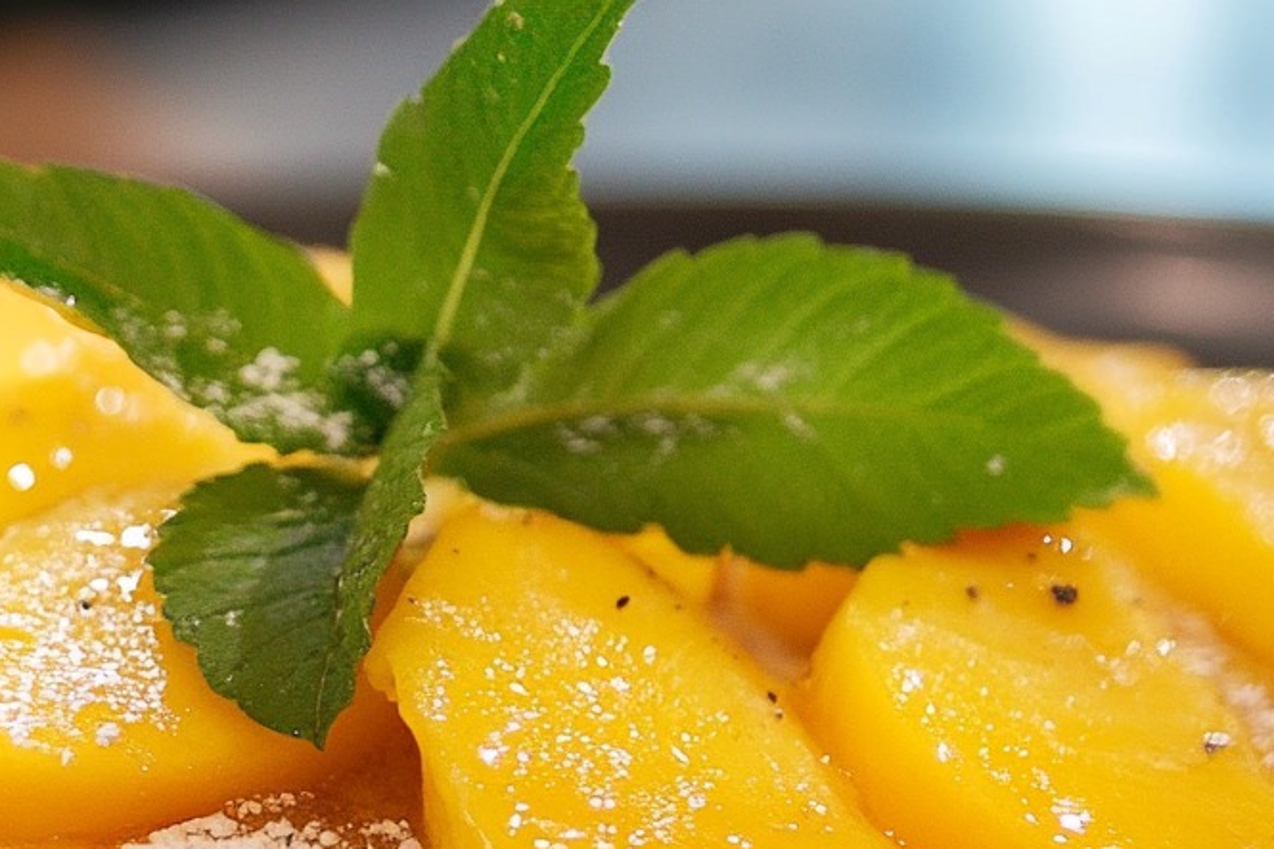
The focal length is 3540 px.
- Give me the width of the green mint leaf near (x=790, y=409), please. [cm] Leave out the unit.
= 2.5
- How long is the green mint leaf near (x=790, y=409) in reality, in cm? Leave out the unit.
= 4.9
